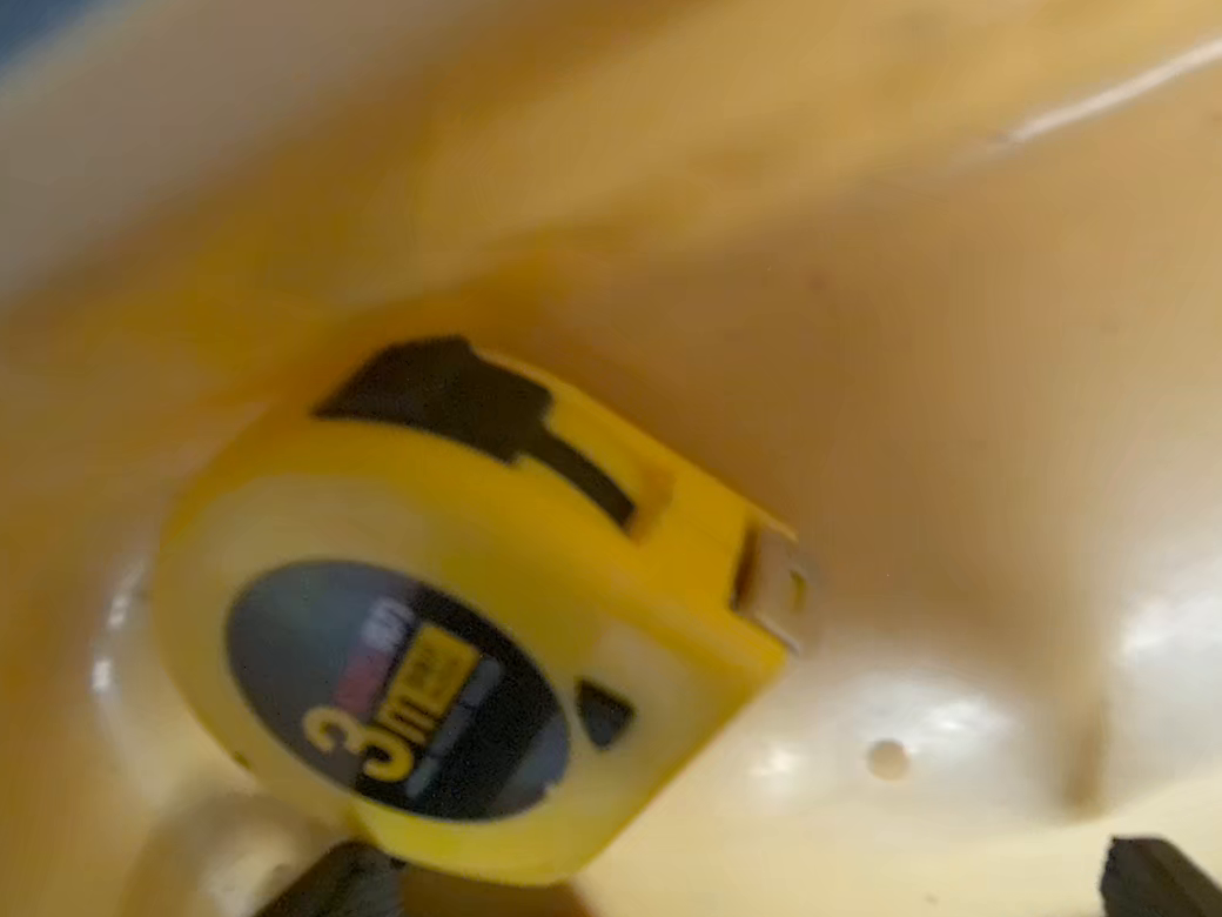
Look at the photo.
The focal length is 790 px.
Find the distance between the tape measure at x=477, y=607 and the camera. Roughly 7 centimeters.
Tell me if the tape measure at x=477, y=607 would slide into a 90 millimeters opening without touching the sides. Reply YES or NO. YES
